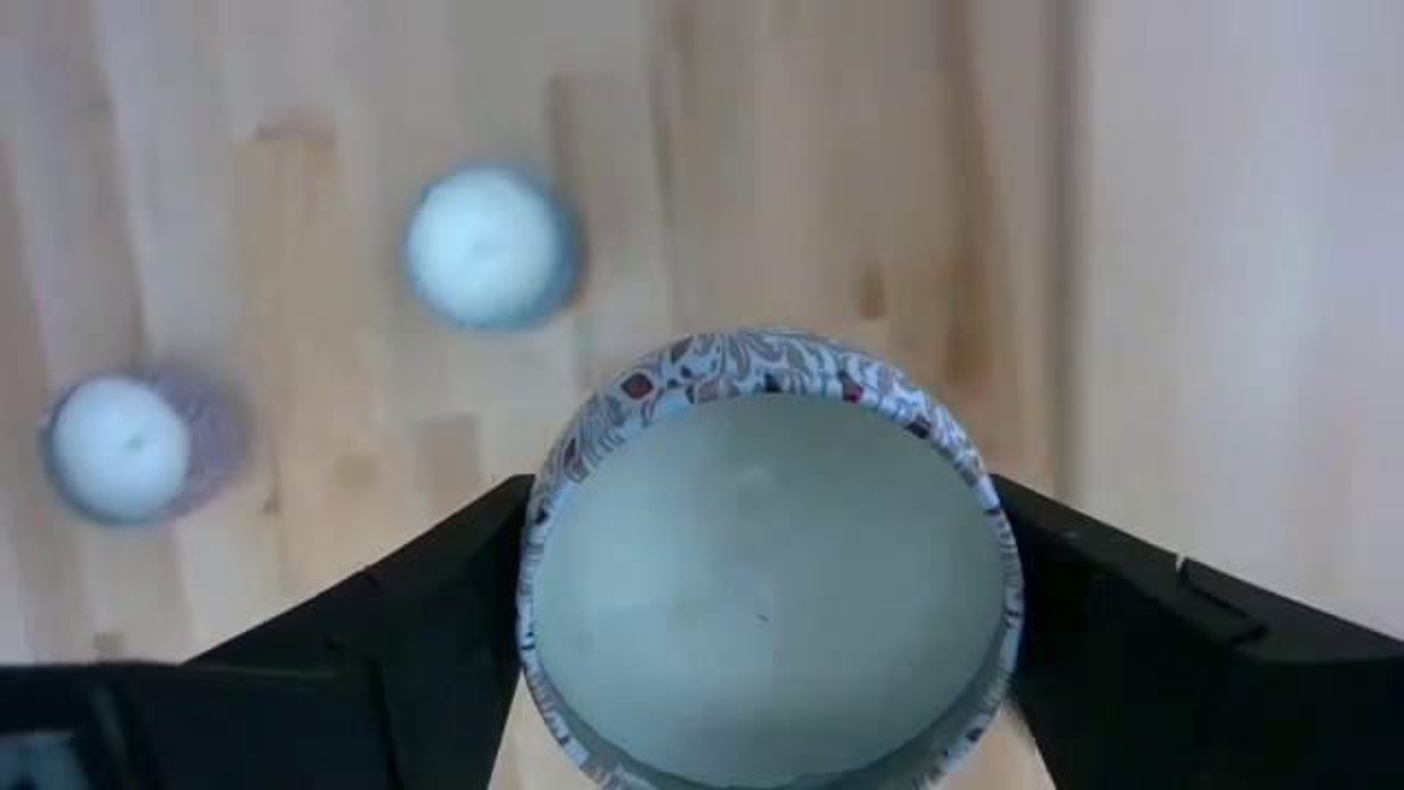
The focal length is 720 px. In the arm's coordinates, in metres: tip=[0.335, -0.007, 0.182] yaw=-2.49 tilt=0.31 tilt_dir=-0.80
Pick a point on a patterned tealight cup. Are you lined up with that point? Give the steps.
Patterned tealight cup: at (768, 580)
Going straight down, the gripper lands at: (768, 518)
Offset right in the image: about -0.002 m
Offset up in the image: about -0.004 m
Image right, in the arm's axes = (cos(yaw), sin(yaw)) = (cos(-2.49), sin(-2.49)) = (-0.795, -0.606)
Image up, in the arm's axes = (-sin(yaw), cos(yaw)) = (0.606, -0.795)
Move = offset right * image right + offset up * image up = -0.002 * (-0.795, -0.606) + (-0.004) * (0.606, -0.795) = (-0.001, 0.004) m
Target = tip + move = (0.335, -0.007) + (-0.001, 0.004) = (0.334, -0.003) m
Distance to move = sqrt((-0.001)^2 + 0.004^2) = 0.004 m
Lined up (within 0.02 m)? 0.004 < 0.02, so yes
